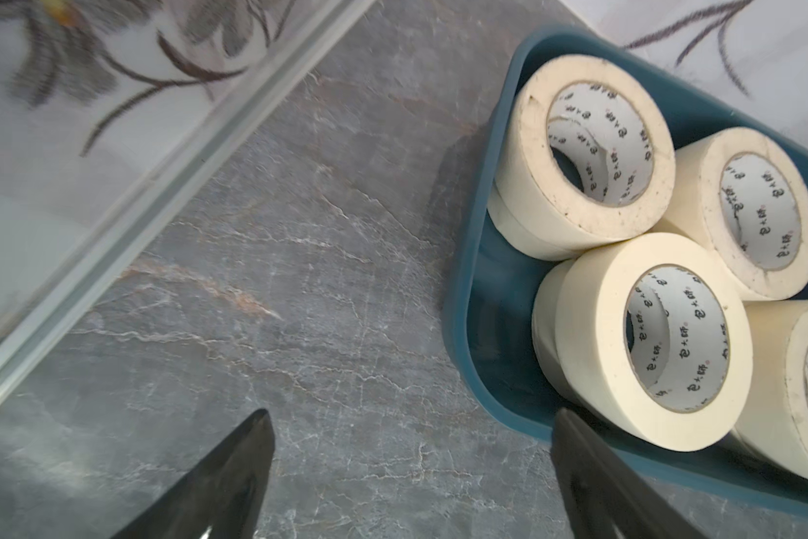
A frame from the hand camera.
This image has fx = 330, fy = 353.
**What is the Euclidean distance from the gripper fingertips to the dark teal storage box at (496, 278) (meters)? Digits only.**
0.184

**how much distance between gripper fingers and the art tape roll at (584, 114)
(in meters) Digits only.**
0.236

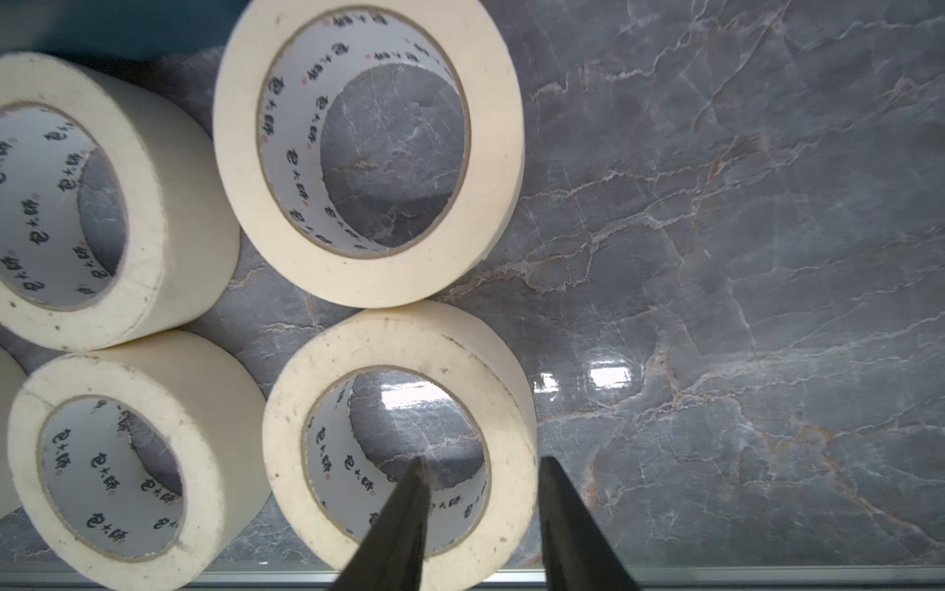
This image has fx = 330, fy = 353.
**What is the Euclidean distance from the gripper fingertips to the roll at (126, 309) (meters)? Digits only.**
0.164

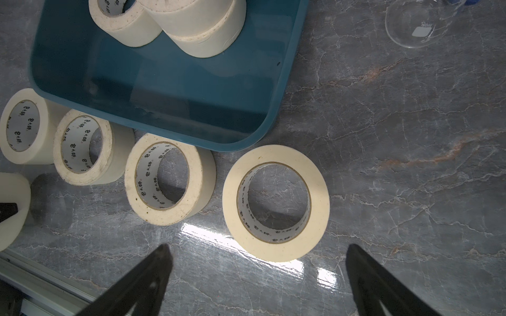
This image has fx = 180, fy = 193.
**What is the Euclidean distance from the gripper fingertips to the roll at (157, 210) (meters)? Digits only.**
0.179

